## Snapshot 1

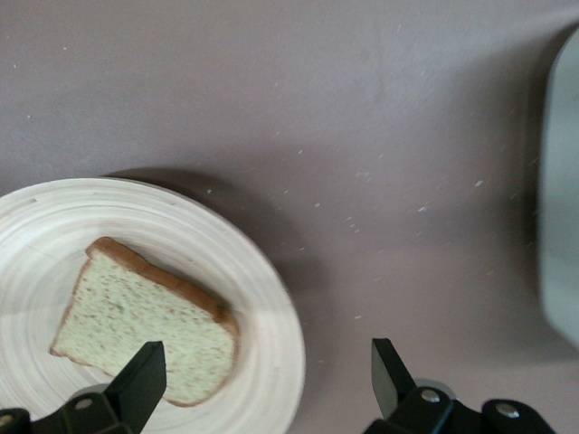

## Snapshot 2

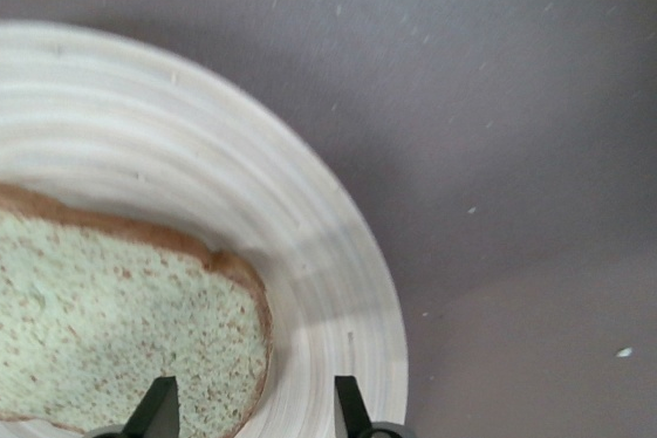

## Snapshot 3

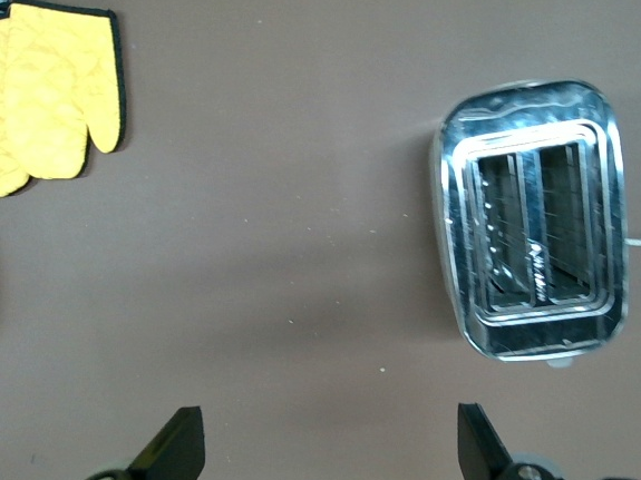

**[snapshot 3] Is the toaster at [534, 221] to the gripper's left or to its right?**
Right

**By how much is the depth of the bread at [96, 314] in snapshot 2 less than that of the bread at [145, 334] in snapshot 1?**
8.8 centimeters

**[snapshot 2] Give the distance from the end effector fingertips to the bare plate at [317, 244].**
6.2 centimeters

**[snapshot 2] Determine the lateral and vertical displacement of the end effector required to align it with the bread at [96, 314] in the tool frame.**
6.9 centimeters to the left and 2.1 centimeters up

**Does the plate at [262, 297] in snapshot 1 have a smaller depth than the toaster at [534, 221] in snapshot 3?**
Yep

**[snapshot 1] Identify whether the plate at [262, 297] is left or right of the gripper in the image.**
Left

